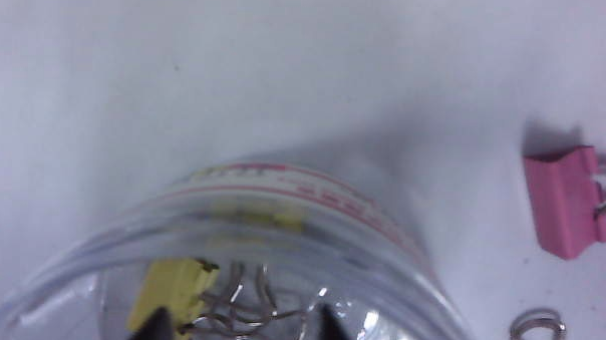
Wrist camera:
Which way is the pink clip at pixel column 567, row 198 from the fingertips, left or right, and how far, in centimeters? Right: 7.6 cm.
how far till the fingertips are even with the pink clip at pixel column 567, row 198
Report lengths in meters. 0.027 m.
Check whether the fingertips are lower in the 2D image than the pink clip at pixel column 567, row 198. Yes.
